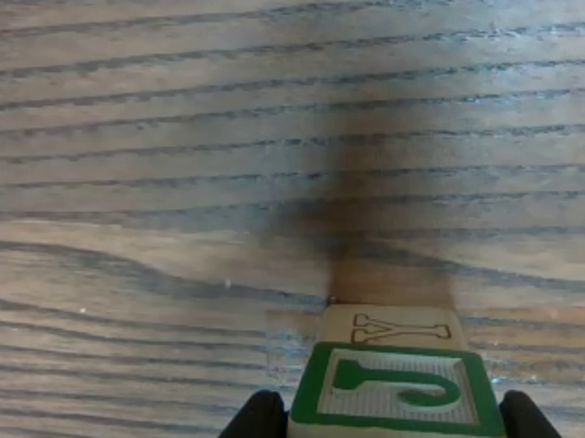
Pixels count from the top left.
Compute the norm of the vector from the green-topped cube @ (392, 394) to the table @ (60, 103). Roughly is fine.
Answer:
0.10m
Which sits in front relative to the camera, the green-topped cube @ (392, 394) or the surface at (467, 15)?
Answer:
I'd say the green-topped cube @ (392, 394).
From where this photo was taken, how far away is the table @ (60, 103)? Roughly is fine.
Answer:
The table @ (60, 103) sits about 0.14m away.
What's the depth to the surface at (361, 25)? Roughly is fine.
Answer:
It's about 0.13m away.
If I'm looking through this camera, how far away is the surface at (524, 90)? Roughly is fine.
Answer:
Depth: 0.12m.
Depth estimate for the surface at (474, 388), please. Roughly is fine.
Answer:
The camera is 0.09m from the surface at (474, 388).
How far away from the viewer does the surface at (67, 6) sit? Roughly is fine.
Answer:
Maybe 0.14m.
